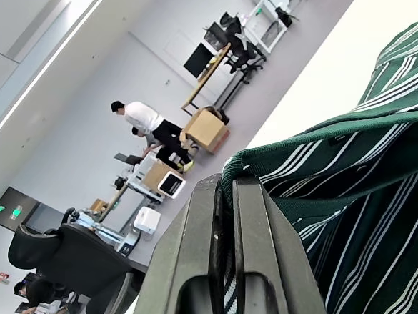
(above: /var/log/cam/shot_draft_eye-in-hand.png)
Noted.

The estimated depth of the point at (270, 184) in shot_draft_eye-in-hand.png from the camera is 9.6 cm.
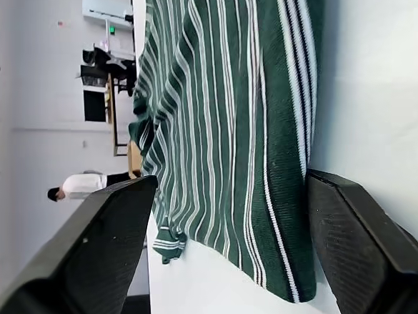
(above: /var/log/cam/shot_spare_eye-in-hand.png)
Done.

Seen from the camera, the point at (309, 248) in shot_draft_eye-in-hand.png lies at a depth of 15.1 cm.
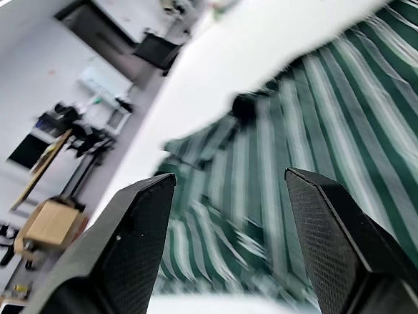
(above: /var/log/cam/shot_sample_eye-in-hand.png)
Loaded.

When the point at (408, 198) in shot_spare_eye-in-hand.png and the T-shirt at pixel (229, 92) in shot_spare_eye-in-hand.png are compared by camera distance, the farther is the T-shirt at pixel (229, 92) in shot_spare_eye-in-hand.png.
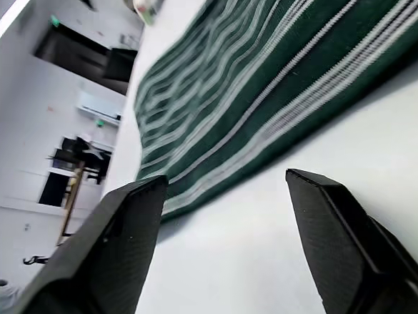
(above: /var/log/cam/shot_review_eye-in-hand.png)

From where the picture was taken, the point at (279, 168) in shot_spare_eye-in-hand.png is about 8.9 cm away.
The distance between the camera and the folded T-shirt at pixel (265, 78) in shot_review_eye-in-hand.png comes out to 13.3 cm.
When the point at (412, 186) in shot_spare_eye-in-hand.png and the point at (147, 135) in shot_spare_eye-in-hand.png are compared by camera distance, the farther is the point at (147, 135) in shot_spare_eye-in-hand.png.
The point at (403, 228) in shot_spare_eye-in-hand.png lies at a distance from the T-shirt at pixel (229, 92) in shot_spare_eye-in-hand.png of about 11.5 cm.
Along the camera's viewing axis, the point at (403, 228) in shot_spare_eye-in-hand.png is 6.9 cm out.
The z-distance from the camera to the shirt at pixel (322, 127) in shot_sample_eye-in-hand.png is 23.0 cm.
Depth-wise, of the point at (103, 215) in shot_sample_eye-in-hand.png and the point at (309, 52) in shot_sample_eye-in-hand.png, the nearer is the point at (103, 215) in shot_sample_eye-in-hand.png.
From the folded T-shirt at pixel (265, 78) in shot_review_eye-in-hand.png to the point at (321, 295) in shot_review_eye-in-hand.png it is 11.3 cm.
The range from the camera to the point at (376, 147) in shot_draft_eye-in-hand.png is 10.6 cm.
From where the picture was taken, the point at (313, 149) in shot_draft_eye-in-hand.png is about 9.2 cm away.
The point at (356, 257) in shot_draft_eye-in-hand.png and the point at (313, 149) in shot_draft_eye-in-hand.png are 11.0 cm apart.
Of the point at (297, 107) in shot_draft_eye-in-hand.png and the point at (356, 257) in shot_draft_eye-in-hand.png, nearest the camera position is the point at (356, 257) in shot_draft_eye-in-hand.png.
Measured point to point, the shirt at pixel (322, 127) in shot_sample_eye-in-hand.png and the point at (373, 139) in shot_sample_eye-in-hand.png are 5.2 cm apart.
